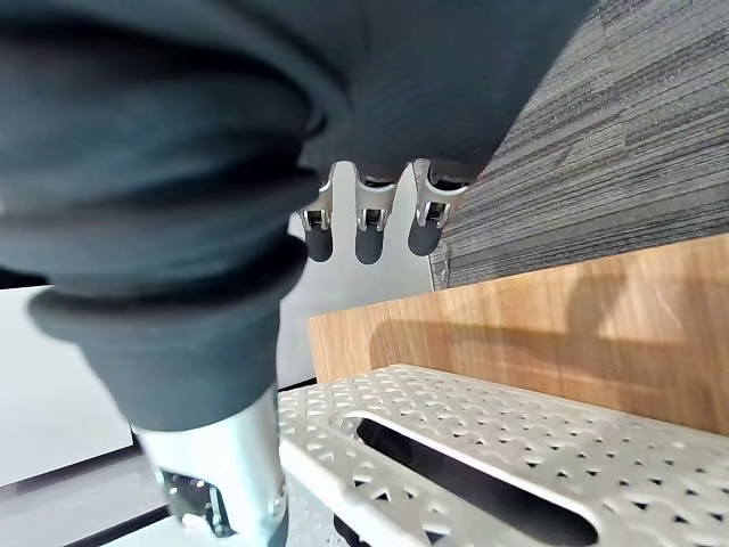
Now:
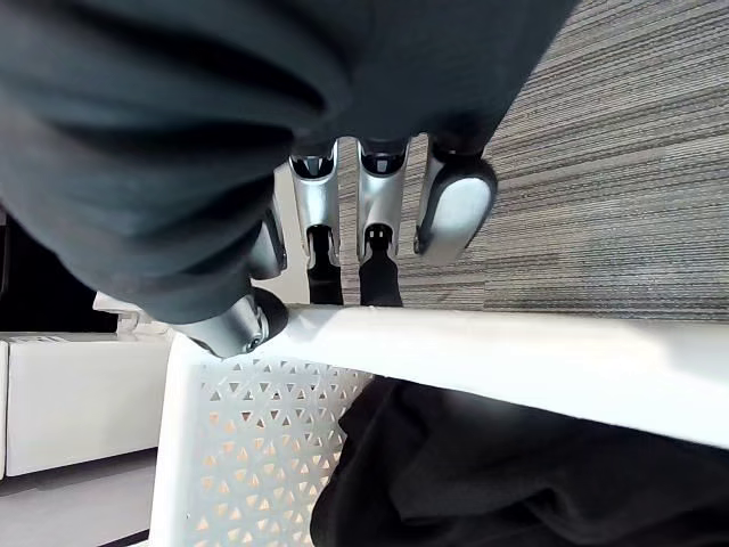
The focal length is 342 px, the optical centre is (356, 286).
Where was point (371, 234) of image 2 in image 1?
moved
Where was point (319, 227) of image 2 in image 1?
moved
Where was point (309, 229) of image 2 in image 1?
moved
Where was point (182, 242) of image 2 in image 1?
on the gripper
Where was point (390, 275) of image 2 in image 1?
moved
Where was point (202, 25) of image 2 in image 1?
on the gripper
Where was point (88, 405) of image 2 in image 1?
hidden
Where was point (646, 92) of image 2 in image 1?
out of view
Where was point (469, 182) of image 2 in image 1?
moved
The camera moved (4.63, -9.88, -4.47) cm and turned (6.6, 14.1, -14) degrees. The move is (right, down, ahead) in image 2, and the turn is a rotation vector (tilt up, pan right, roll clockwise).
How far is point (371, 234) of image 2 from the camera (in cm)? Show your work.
Same point in image 1: it moved, so can't triangulate
Depth by eye ~ 15.0 cm
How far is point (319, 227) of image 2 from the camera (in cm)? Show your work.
Same point in image 1: it moved, so can't triangulate
Depth by eye ~ 14.4 cm
